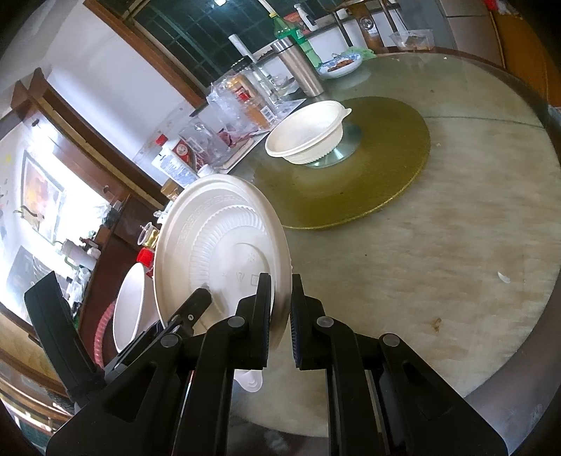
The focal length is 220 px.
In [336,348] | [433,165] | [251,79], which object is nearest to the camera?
[336,348]

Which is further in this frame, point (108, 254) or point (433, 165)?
point (108, 254)

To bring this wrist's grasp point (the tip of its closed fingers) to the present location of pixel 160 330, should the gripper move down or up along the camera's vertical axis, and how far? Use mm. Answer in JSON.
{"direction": "down", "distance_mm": 55}

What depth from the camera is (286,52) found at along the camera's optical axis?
0.413 metres

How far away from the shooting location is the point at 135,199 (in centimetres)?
141.1

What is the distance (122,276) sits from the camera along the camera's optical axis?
1063mm

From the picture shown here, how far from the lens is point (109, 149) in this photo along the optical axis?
1.291m

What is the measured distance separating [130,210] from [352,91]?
1.574 m

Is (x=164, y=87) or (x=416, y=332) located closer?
(x=416, y=332)

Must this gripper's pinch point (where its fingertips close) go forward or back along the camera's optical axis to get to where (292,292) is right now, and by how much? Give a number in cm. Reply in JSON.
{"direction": "back", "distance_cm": 2.8}

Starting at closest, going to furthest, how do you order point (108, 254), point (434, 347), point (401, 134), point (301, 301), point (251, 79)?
point (301, 301)
point (434, 347)
point (401, 134)
point (251, 79)
point (108, 254)

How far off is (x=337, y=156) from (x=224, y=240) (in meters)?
0.224

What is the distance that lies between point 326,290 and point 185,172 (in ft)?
1.358

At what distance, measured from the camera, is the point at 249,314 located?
8.7 cm

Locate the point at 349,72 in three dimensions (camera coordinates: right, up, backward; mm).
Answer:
(208, 460, -483)

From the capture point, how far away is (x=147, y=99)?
51.23 inches

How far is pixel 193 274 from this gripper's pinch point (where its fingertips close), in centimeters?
10.1

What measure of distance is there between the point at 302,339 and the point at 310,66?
601 millimetres

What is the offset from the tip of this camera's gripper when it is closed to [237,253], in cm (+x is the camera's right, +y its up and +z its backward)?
(-3.5, 1.7, -4.9)

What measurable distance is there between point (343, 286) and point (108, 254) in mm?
1392

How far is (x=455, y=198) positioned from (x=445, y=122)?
16.3 cm

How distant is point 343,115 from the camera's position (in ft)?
0.889

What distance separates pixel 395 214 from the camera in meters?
0.231

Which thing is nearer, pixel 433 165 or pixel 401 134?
pixel 433 165

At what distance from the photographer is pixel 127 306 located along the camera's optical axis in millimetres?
301

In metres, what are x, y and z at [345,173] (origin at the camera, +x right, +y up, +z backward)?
(0.095, 0.079, -0.290)

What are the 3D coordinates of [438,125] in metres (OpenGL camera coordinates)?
(0.258, 0.167, -0.247)
